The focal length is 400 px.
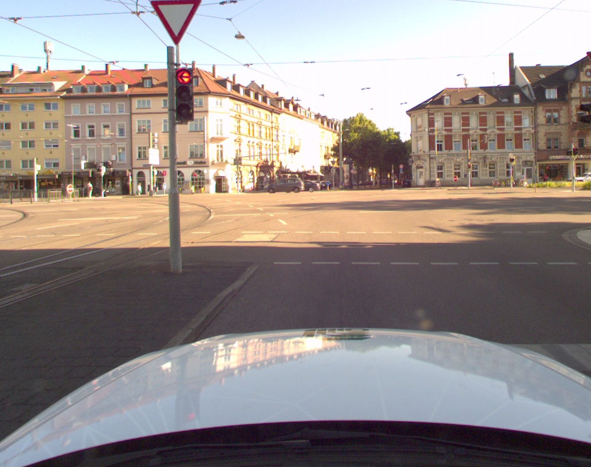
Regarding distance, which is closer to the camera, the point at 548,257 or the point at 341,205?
the point at 548,257

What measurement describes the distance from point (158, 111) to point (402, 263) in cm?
5854

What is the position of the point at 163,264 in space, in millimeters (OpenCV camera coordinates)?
(-2214, 484, 7286)

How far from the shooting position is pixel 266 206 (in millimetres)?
20649

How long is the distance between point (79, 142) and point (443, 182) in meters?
52.9

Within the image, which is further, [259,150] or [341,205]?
[259,150]

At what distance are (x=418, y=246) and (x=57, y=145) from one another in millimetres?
65074

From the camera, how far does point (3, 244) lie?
1045cm

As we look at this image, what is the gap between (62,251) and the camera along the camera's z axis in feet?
29.8

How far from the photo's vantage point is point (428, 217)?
45.7 ft

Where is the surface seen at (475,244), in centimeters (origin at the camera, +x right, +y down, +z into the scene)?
(402, 23, 869)

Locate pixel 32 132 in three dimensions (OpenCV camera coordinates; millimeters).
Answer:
(-37832, -14714, 60688)

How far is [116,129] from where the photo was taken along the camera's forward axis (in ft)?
195

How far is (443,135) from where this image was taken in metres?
54.4

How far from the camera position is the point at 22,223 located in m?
15.9

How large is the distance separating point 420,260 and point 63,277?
5771mm

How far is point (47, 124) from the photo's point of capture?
199 ft

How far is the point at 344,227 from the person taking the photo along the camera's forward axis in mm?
11620

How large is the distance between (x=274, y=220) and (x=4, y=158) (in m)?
63.7

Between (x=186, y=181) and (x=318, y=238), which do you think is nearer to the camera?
(x=318, y=238)

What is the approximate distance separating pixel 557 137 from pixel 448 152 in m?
15.7

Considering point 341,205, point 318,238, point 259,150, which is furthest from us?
point 259,150

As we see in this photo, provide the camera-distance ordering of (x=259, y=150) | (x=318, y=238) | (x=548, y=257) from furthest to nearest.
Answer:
(x=259, y=150), (x=318, y=238), (x=548, y=257)
